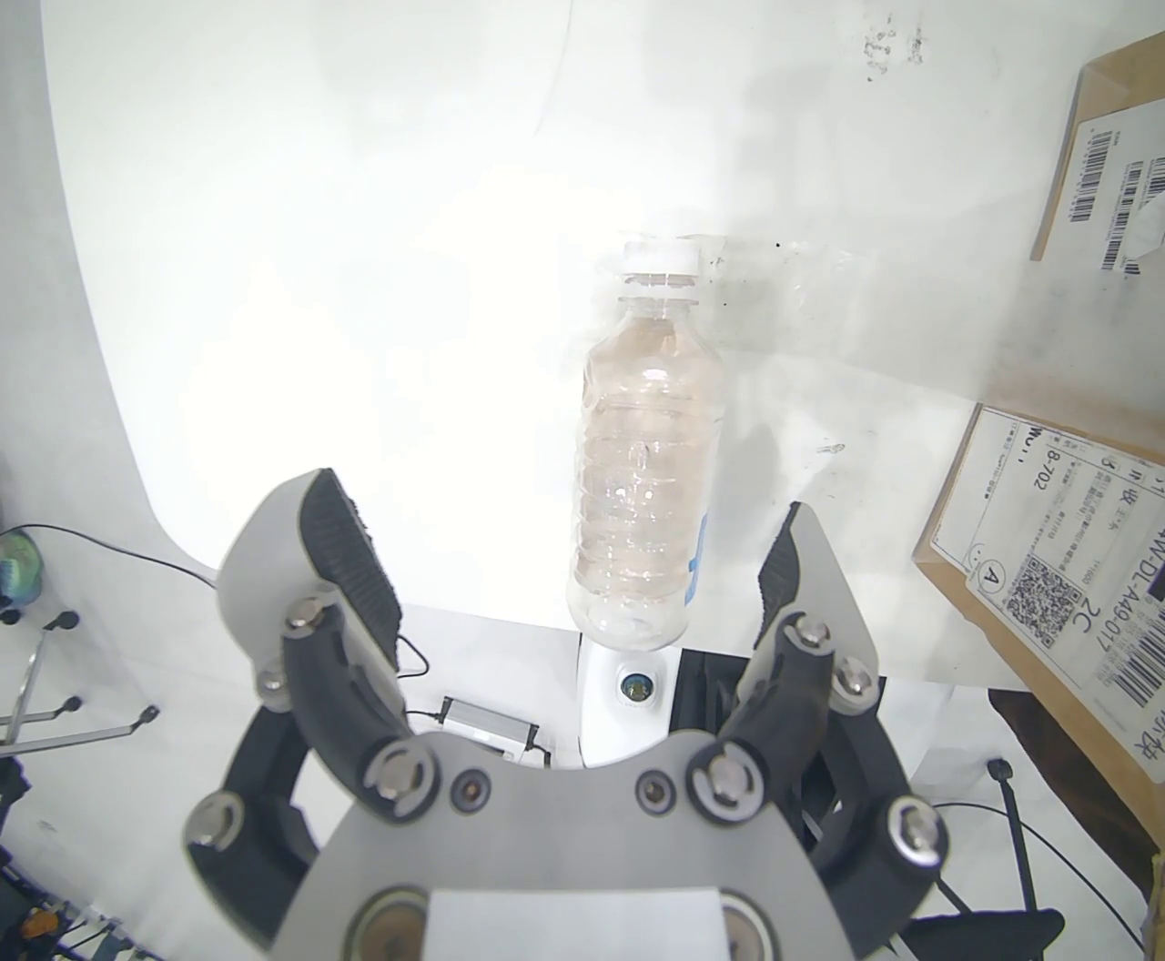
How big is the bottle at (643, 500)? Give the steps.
Real size ~ 17.7 cm
Edge pixels: (630, 650), (668, 240)
Size in the image = sqrt((668 - 630)**2 + (650 - 240)**2) = 412 px
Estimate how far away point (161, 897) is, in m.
1.882
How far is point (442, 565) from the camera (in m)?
0.288
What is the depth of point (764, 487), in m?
0.234
